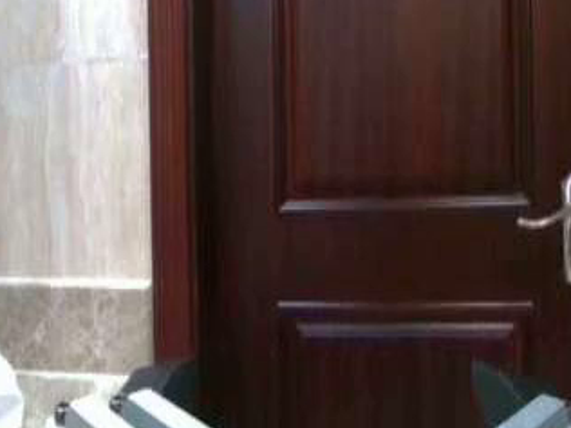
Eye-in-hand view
**Report the depth value at the surface at <382, 259>.**
Around 1.022 m

**How far back from the lens is the surface at <120, 85>?**
Around 0.994 m

**Find the real distance, not the image one, between the surface at <277, 103> and the surface at <468, 37>.**
Around 0.341 m

**Tell me the distance between the camera and the surface at <111, 223>.**
Around 0.998 m

**What's the distance to the surface at <215, 396> from the camera position?**
Around 1.063 m

